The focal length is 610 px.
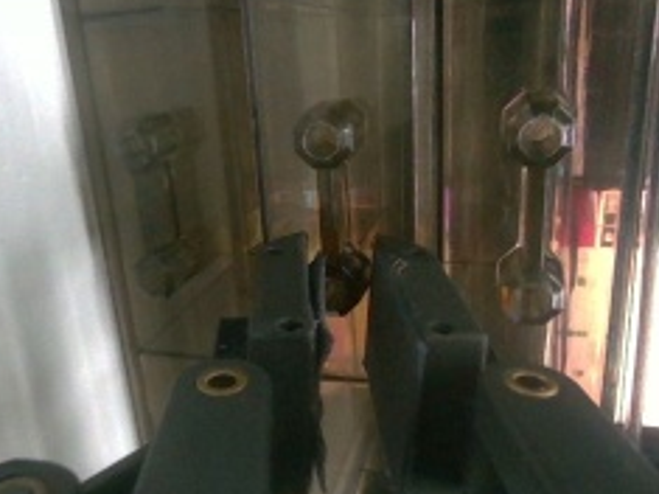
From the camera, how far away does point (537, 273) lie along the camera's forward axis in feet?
0.298

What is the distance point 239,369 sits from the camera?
0.072m

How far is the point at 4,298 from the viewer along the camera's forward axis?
0.324ft

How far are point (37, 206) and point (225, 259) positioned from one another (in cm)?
3.5

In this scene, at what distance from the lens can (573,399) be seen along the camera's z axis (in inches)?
2.80

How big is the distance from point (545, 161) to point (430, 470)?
0.044m

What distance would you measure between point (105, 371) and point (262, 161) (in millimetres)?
52

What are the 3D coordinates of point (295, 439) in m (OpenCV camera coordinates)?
(-0.005, 0.026, 0.082)

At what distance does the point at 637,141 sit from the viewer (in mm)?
87

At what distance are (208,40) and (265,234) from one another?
0.034m

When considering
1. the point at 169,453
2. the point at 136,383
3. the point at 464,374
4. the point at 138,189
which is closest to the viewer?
the point at 169,453

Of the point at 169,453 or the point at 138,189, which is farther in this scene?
the point at 138,189

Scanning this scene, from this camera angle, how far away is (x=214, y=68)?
0.095 metres

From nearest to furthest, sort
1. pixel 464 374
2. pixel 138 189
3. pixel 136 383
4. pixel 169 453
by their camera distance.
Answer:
1. pixel 169 453
2. pixel 464 374
3. pixel 138 189
4. pixel 136 383

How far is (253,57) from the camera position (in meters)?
0.094

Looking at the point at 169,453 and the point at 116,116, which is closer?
the point at 169,453

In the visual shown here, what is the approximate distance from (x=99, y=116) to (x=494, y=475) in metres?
0.078

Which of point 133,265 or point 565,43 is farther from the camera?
point 133,265

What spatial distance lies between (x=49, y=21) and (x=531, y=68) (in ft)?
0.229

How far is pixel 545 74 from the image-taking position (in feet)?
0.278

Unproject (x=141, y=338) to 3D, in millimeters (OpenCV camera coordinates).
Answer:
(-38, 18, 119)

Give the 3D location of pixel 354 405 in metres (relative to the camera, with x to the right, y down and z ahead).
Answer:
(0.005, 0.031, 0.119)

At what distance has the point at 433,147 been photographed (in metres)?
0.092
